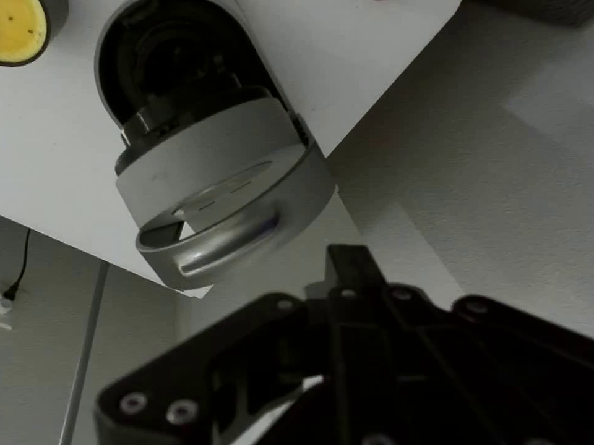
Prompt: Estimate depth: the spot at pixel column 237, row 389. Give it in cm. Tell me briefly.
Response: Approximately 10 centimeters.

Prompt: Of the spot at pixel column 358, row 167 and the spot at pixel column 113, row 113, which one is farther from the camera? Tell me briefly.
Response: That's the spot at pixel column 358, row 167.

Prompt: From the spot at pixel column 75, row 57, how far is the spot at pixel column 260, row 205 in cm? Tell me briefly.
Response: Just about 45 centimeters.

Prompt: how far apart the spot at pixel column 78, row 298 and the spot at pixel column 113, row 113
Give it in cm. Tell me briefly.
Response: My estimate is 93 centimeters.

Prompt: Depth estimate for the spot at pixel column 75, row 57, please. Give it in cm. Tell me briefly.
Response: I'd estimate 53 centimeters.

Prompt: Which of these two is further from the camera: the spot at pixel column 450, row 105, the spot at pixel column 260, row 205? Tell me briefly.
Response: The spot at pixel column 450, row 105 sits farther back.

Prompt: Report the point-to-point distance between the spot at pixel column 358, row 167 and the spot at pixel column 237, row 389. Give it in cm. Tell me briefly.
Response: ~94 centimeters

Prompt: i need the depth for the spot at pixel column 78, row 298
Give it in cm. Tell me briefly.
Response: It's roughly 108 centimeters from the lens.

